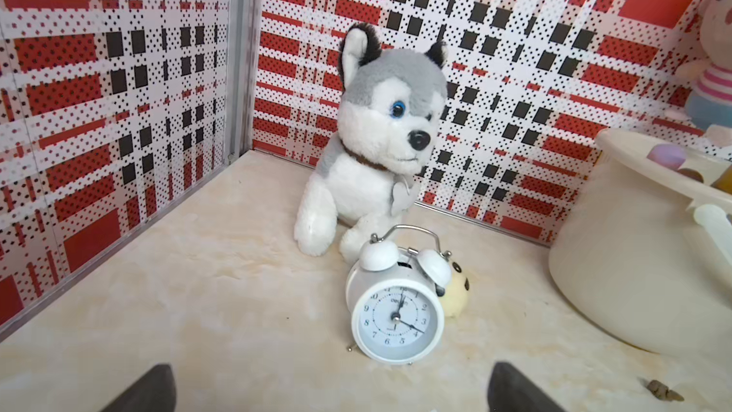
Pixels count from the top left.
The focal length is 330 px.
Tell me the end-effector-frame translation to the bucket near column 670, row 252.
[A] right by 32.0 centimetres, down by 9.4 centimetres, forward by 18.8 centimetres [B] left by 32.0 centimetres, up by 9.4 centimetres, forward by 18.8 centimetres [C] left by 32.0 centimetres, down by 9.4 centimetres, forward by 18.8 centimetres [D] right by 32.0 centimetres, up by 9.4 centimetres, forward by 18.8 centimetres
[A] right by 32.0 centimetres, down by 9.4 centimetres, forward by 18.8 centimetres
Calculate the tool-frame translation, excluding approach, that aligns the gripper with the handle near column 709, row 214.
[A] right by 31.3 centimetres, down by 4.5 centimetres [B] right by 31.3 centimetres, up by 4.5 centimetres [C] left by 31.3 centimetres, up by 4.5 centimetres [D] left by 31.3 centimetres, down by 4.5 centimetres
[A] right by 31.3 centimetres, down by 4.5 centimetres
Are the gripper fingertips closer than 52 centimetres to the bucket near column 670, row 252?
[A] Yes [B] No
[A] Yes
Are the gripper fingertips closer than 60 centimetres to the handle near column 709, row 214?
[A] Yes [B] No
[A] Yes
